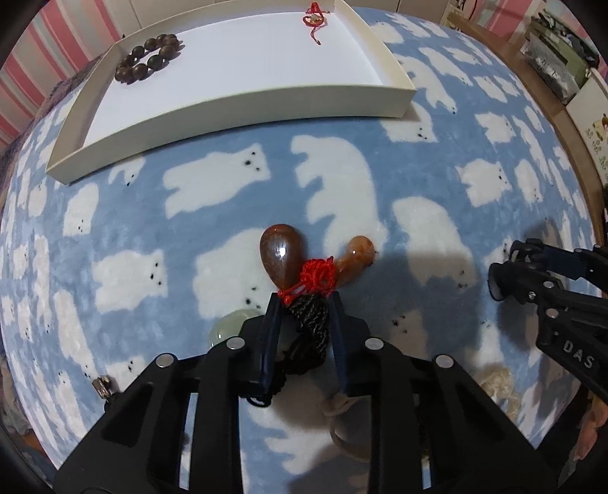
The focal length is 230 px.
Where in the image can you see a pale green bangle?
(227, 326)

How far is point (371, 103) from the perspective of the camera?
147 mm

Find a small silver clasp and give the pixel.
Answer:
(101, 385)

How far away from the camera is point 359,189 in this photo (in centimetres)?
14.9

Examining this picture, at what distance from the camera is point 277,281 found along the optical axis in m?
0.13

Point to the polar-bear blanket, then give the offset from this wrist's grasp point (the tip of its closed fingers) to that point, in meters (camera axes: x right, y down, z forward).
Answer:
[227, 236], offset (-0.046, -0.039, 0.007)

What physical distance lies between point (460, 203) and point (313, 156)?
11.8 cm

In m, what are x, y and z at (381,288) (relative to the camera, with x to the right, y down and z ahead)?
(0.047, 0.028, 0.134)

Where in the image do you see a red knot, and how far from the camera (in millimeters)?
[317, 274], 124 millimeters

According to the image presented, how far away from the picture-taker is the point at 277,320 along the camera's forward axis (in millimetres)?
101

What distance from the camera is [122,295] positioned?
4.91 inches

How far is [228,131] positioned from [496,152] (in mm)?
255

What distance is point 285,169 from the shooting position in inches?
5.89

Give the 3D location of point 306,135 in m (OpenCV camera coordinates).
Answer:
(0.002, -0.077, 0.157)

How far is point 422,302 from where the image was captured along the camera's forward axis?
5.23 inches

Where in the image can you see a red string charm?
[313, 19]

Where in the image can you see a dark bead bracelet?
(150, 59)

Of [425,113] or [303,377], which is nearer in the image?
[303,377]

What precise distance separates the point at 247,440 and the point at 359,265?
0.14 m

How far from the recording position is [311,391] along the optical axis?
0.388 ft

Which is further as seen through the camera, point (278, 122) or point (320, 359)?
point (278, 122)

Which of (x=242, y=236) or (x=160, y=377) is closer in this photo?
(x=160, y=377)

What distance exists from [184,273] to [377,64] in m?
0.24
